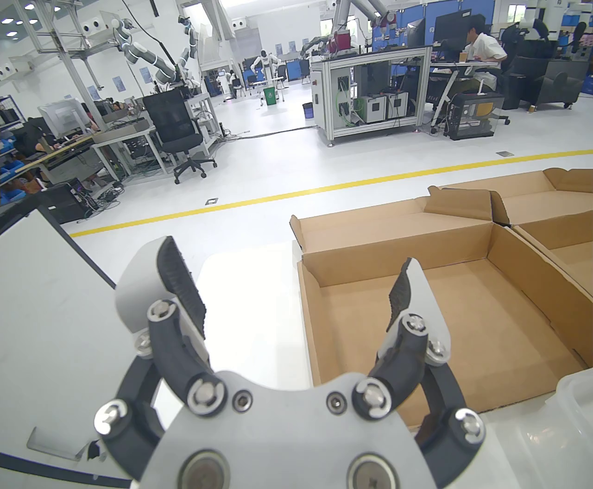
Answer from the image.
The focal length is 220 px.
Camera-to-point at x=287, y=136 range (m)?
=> approx. 3.56 m
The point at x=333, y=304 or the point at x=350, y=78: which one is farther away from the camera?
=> the point at x=350, y=78
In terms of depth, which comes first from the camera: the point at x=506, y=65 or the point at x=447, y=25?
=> the point at x=447, y=25
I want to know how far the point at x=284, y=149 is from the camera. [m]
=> approx. 3.09 m
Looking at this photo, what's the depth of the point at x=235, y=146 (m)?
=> approx. 3.63 m
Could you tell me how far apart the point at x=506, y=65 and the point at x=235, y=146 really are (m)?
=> approx. 3.94 m
